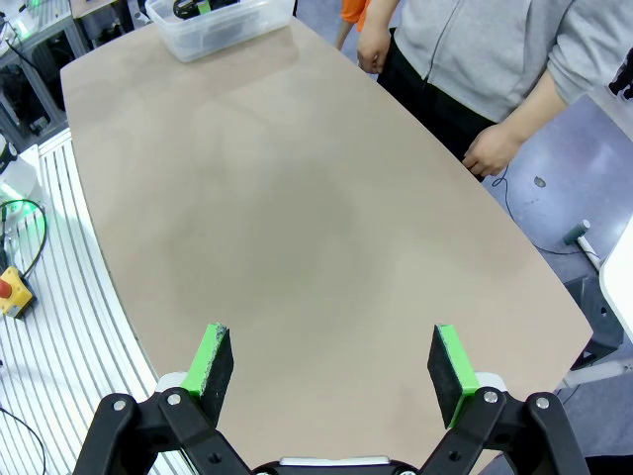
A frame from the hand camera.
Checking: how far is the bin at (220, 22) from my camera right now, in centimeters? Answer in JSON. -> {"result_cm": 61.9}
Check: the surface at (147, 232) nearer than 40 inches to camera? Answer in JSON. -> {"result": true}
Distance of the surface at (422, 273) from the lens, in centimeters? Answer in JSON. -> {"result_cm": 50.5}
